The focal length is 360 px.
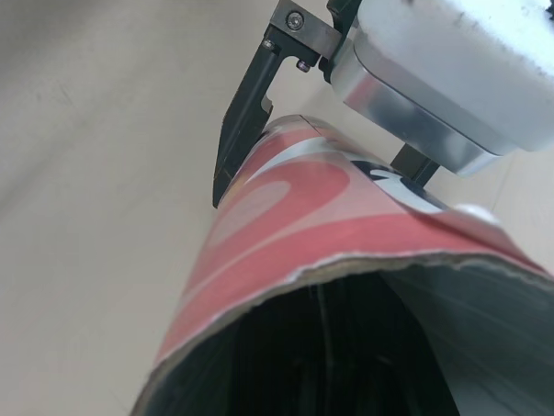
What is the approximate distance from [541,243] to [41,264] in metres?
0.317

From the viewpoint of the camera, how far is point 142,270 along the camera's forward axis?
157mm

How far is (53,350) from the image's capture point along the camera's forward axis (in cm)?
14.1

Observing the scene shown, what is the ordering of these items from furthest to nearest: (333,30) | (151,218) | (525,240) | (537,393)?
1. (525,240)
2. (151,218)
3. (333,30)
4. (537,393)

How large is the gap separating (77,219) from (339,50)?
122 mm

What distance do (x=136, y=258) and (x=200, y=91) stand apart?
0.275 ft

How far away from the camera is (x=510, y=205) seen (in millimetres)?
253

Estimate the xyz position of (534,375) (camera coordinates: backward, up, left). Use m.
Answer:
(-0.063, -0.030, -0.046)

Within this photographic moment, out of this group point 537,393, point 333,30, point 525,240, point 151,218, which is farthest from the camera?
point 525,240

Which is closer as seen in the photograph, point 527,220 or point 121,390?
point 121,390

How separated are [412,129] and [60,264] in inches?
5.54

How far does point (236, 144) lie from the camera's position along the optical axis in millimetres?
134

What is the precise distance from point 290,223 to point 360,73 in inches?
1.66

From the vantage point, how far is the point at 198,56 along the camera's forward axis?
0.175 metres

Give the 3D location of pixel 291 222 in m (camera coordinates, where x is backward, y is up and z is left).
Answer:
(-0.060, -0.002, -0.002)

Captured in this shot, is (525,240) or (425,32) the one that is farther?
(525,240)

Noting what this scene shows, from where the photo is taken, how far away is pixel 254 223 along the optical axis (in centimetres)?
6.6

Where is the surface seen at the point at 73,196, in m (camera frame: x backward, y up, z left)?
(-0.150, 0.005, 0.085)

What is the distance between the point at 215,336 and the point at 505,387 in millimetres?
57

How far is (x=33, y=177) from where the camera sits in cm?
14.5

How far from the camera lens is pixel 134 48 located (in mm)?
164

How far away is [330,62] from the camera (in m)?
0.118
